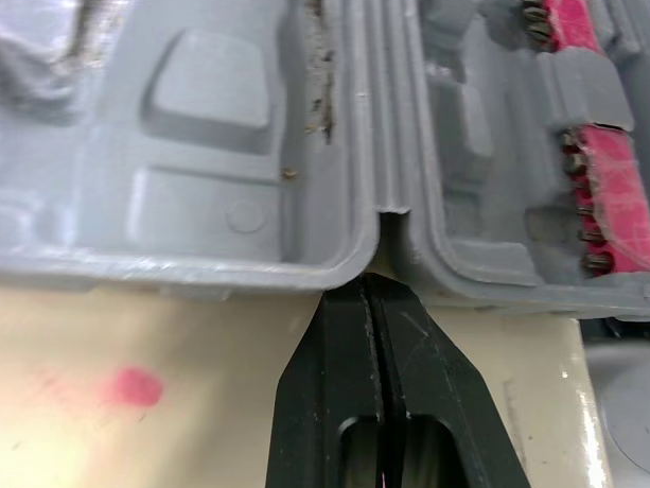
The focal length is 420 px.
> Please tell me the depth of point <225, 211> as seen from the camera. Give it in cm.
about 8.5 cm
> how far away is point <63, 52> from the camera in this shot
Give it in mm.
about 77 mm
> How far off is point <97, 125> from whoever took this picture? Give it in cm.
about 8.1 cm
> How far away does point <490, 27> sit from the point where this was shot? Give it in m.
about 0.135 m
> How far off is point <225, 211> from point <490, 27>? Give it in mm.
about 110 mm
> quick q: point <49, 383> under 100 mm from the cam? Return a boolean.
true
